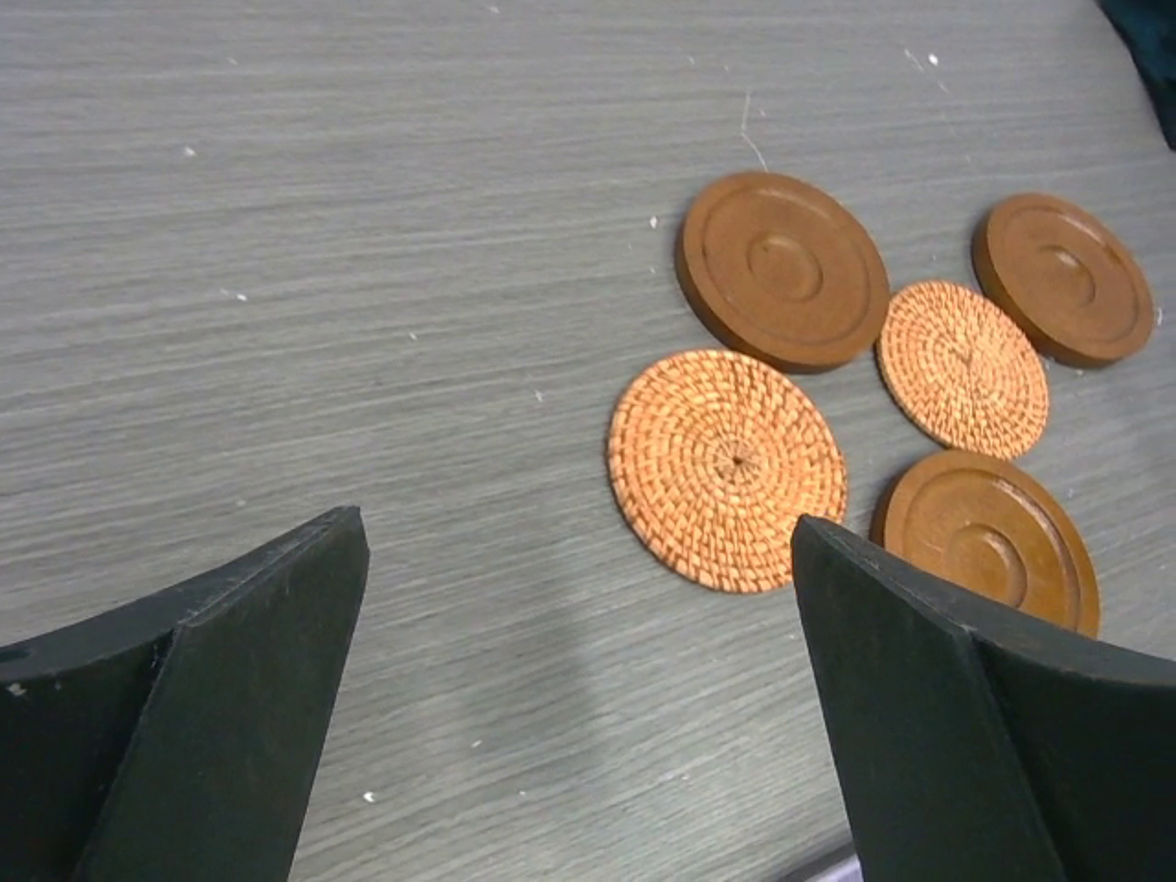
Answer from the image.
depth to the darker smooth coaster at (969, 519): 31.8 centimetres
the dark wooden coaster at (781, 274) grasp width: 10.8 centimetres
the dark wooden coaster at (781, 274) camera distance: 34.7 centimetres
